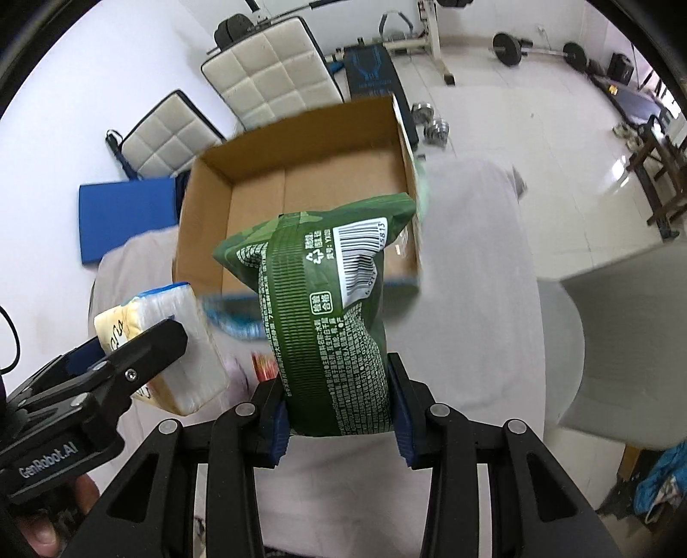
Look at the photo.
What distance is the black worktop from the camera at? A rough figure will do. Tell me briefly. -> I'd need a view that shows the black worktop, and this one doesn't.
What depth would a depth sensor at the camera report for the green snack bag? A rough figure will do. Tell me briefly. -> It's about 8 cm away.
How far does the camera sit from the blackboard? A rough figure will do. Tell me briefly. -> This photo doesn't show any blackboard.
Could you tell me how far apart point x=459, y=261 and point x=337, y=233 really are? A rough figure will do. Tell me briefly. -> The distance is about 29 cm.
